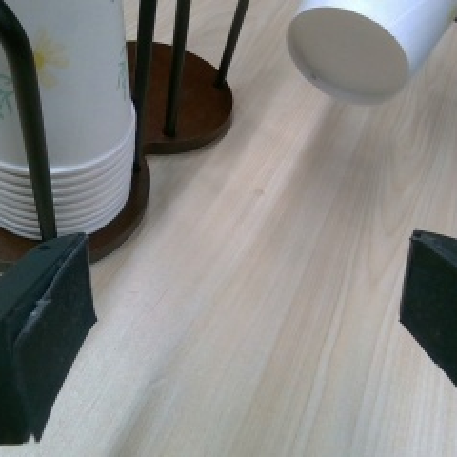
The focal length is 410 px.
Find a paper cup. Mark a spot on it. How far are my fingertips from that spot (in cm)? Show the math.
Where the fingertips would meet: at (243, 256), depth ≈ 11.4 cm
Paper cup: at (360, 42), depth ≈ 15.5 cm
Ahead = object depth − fingertip depth = 15.5 − 11.4 = 4.1 cm
Right of the fingertips ≈ 4.8 cm
Down from the fingertips ≈ -7.8 cm
Distance = √(ahead² + right² + down²) = √(4.1² + 4.8² + (-7.8)²) = 10.0 cm
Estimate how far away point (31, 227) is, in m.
0.18
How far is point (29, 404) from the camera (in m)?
0.07
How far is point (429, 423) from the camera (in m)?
0.18
